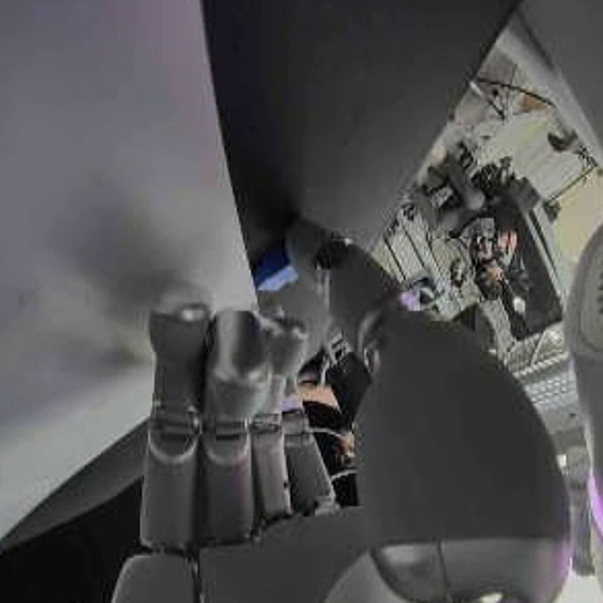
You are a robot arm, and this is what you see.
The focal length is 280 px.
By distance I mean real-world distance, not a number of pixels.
Q: How much is the distance from the spot at pixel x=289, y=190 to the spot at pixel x=447, y=95? No need to be exact. Say it as you would aloud.
A: Seven centimetres
Q: How much is the distance from the spot at pixel x=208, y=256 to the spot at pixel x=101, y=309? No need to be exact. Say it as you would aloud.
A: Three centimetres
Q: How much is the distance from the spot at pixel x=264, y=83 to the spot at pixel x=385, y=81? No need to be exact. Say it as you would aloud.
A: Four centimetres
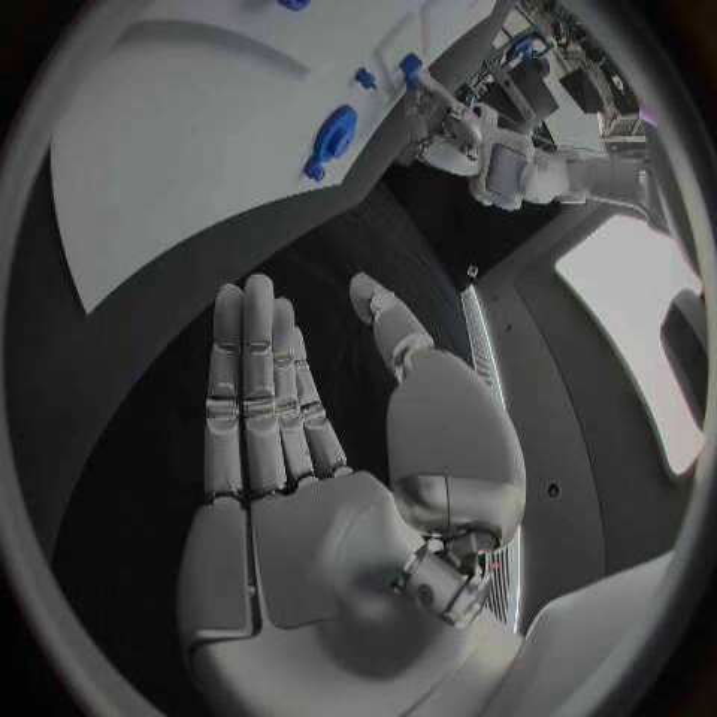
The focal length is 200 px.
Q: How much is the distance from the spot at pixel x=430, y=172 to the spot at pixel x=444, y=312? No need to be exact. Say it as you would aloud.
A: One hundred eight centimetres
Q: How much is the distance from the spot at pixel x=257, y=217 to the spot at pixel x=214, y=247? No need to be exact. Say it as you would aloud.
A: Six centimetres
Q: How much is the distance from the spot at pixel x=286, y=280 to the spot at pixel x=299, y=200? No need to be exact. Say it as you would aloud.
A: Forty-four centimetres
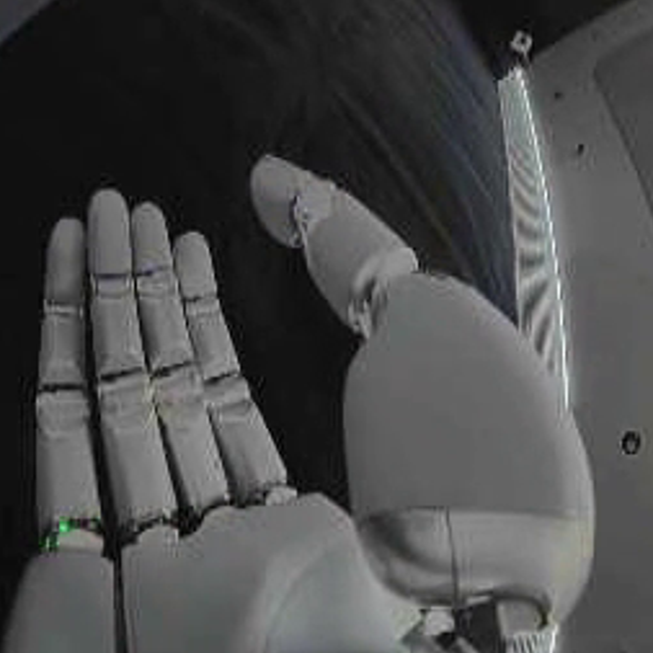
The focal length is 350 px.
Q: How much is the distance from the spot at pixel x=512, y=163 to the spot at pixel x=313, y=163? No need to be exact. Say it as you would aloud.
A: One hundred thirty-nine centimetres
Q: How much is the distance from the spot at pixel x=540, y=145 to the spot at pixel x=532, y=21? No need to be exact. Say it as you would aloud.
A: Sixty-eight centimetres
Q: How much is the distance from the spot at pixel x=437, y=251 to the spot at pixel x=504, y=303? No need to be exact. Say it as you would aloud.
A: Forty-eight centimetres
